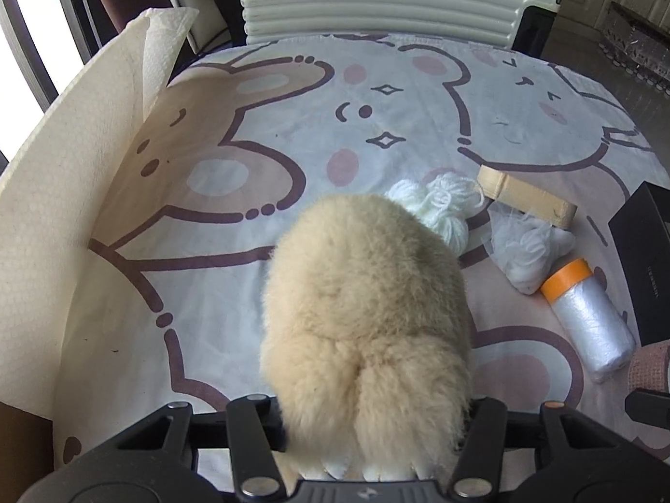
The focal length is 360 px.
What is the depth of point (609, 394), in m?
0.230
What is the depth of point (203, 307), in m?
0.251
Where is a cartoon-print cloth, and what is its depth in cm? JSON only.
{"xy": [258, 131], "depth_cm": 33.2}
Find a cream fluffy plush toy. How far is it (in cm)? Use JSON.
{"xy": [366, 347], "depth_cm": 9.9}
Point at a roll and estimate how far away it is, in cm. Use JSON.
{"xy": [658, 367], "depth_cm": 13.9}
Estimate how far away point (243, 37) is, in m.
0.441
